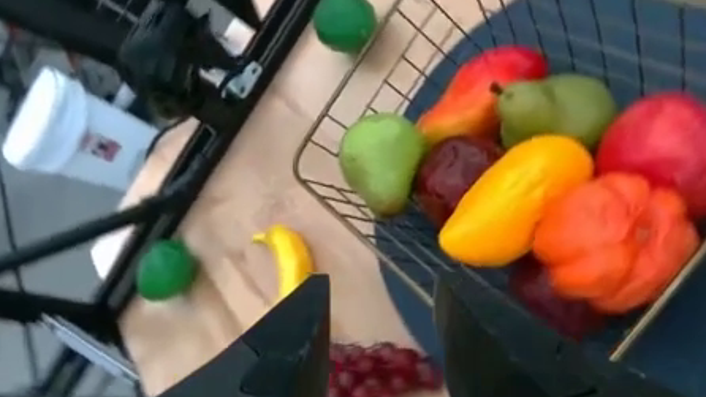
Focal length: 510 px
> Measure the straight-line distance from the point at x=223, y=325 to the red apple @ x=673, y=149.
Around 49.4 centimetres.
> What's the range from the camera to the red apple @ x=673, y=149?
Around 30.0 centimetres.
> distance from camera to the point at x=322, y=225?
Around 56.2 centimetres.
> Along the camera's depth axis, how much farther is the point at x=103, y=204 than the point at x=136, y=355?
Around 206.4 centimetres.
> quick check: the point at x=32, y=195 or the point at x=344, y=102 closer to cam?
The point at x=344, y=102.
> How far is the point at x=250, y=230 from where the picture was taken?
Around 63.3 centimetres.
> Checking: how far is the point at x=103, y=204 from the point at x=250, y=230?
Around 247.7 centimetres.
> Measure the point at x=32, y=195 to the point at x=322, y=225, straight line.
Around 361.9 centimetres.
